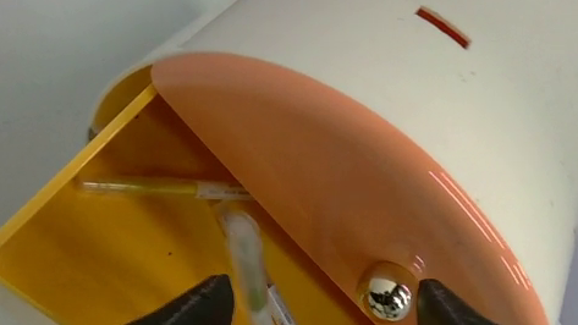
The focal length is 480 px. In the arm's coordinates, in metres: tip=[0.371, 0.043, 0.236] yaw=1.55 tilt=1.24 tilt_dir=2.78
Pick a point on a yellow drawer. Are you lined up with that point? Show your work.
Yellow drawer: at (98, 260)
Going straight down, the gripper lands at: (165, 306)
Gap right in the picture ≈ -0.032 m
Gap up in the picture ≈ 0.018 m
Picture right, in the arm's axes = (cos(yaw), sin(yaw)) = (cos(1.55), sin(1.55)) = (0.021, 1.000)
Picture up, in the arm's axes = (-sin(yaw), cos(yaw)) = (-1.000, 0.021)
Move = gap right × picture right + gap up × picture up = -0.032 × (0.021, 1.000) + 0.018 × (-1.000, 0.021) = (-0.019, -0.032) m
New position = tip + move = (0.371, 0.043) + (-0.019, -0.032) = (0.352, 0.011) m
Distance to move = √((-0.019)² + (-0.032)²) = 0.037 m
Lined up (within 0.02 m)? 0.037 ≥ 0.02, so no
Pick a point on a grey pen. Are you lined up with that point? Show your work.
Grey pen: at (282, 318)
Going straight down, the gripper lands at: (165, 306)
Gap right in the picture ≈ 0.064 m
Gap up in the picture ≈ -0.004 m
Picture right, in the arm's axes = (cos(yaw), sin(yaw)) = (cos(1.55), sin(1.55)) = (0.021, 1.000)
Picture up, in the arm's axes = (-sin(yaw), cos(yaw)) = (-1.000, 0.021)
Move = gap right × picture right + gap up × picture up = 0.064 × (0.021, 1.000) + (-0.004) × (-1.000, 0.021) = (0.005, 0.064) m
New position = tip + move = (0.371, 0.043) + (0.005, 0.064) = (0.376, 0.107) m
Distance to move = √(0.005² + 0.064²) = 0.064 m
Lined up (within 0.02 m)? 0.064 ≥ 0.02, so no
